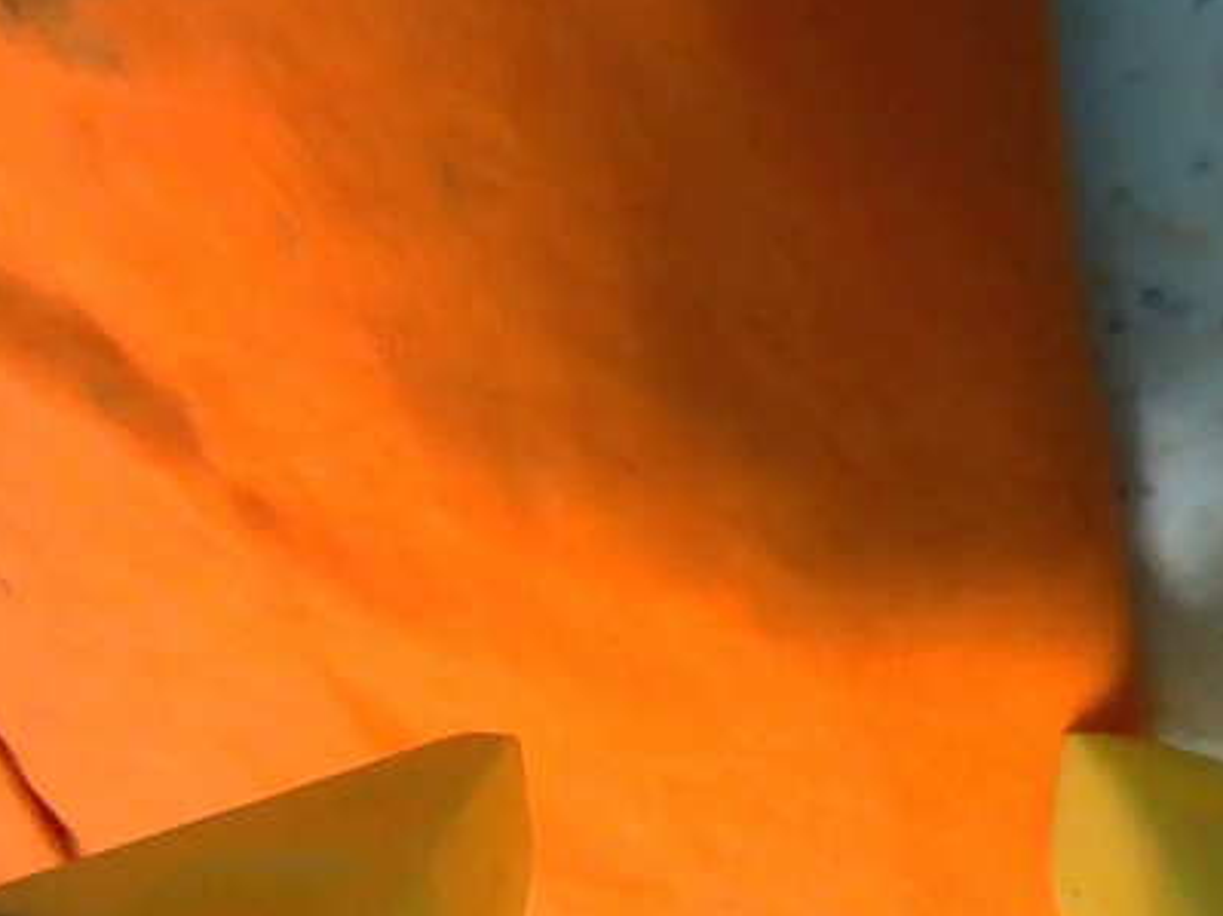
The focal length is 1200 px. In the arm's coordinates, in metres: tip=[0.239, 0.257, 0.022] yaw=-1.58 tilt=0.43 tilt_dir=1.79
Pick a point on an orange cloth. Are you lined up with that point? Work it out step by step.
Orange cloth: at (430, 243)
Where the gripper would land: (842, 688)
Offset right in the picture ≈ -0.036 m
Offset up in the picture ≈ 0.035 m
Picture right, in the arm's axes = (cos(yaw), sin(yaw)) = (cos(-1.58), sin(-1.58)) = (-0.009, -1.000)
Picture up, in the arm's axes = (-sin(yaw), cos(yaw)) = (1.000, -0.009)
Move = offset right × picture right + offset up × picture up = -0.036 × (-0.009, -1.000) + 0.035 × (1.000, -0.009) = (0.035, 0.036) m
Target = tip + move = (0.239, 0.257) + (0.035, 0.036) = (0.274, 0.293) m
Length of the move = √(0.035² + 0.036²) = 0.050 m
Lined up (within 0.02 m)? 0.050 ≥ 0.02, so no
